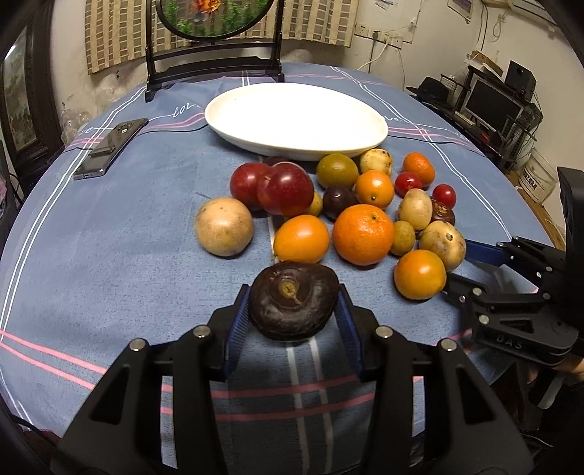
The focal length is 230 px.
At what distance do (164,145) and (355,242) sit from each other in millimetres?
267

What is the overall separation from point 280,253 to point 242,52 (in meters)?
1.227

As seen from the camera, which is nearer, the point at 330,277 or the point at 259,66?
the point at 330,277

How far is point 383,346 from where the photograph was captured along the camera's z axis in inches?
2.66

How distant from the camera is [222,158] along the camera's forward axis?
22.8cm

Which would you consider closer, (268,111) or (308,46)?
(268,111)

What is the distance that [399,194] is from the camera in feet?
0.725

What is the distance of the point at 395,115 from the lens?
0.385 metres

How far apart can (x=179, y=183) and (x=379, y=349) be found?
21.6 centimetres

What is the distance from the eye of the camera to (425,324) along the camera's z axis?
128mm

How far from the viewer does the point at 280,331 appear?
3.81 inches

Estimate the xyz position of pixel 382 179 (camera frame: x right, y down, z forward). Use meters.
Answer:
(0.080, -0.046, 0.183)

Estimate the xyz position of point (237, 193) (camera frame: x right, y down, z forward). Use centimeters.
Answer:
(-4.2, -2.9, 16.8)

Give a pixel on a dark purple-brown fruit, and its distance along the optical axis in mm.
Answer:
(294, 300), 103 mm

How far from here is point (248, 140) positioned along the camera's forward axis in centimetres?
20.3

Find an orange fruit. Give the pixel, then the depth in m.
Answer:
[419, 274], 0.131 m

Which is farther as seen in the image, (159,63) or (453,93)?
(453,93)

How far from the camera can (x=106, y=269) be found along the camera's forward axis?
5.29 inches

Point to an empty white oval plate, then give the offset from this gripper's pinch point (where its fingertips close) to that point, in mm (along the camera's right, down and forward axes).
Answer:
[295,121], offset (6, -198, 172)

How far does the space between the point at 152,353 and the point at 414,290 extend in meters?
0.153

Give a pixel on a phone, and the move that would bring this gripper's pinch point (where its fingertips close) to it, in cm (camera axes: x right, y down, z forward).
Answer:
(109, 148), offset (-26.9, -15.7, 10.2)
